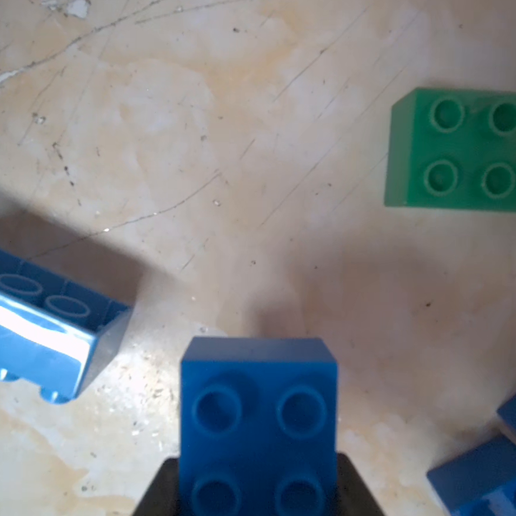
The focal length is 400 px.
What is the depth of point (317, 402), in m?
0.075
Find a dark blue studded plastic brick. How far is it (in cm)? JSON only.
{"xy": [257, 388], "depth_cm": 7.5}
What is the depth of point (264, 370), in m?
0.075
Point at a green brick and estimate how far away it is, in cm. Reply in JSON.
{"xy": [512, 152], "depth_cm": 11.5}
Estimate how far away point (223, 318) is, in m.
0.140
